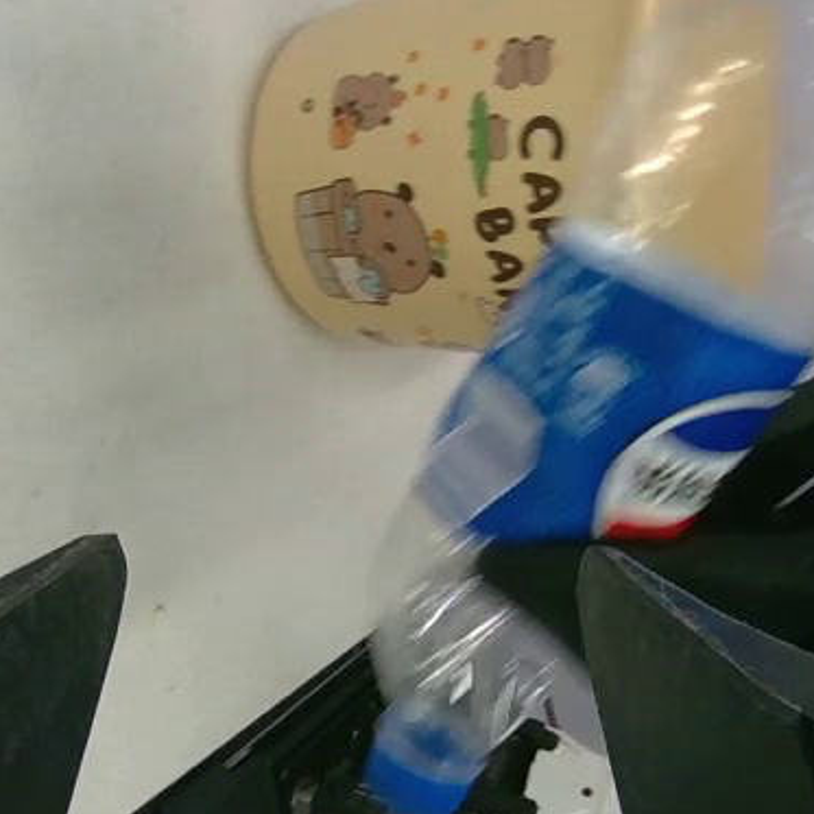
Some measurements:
Looking at the blue Pepsi label, you'd find the gripper off to the left in this shot.
As seen in the photo, from the bottle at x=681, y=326 the gripper is off to the left.
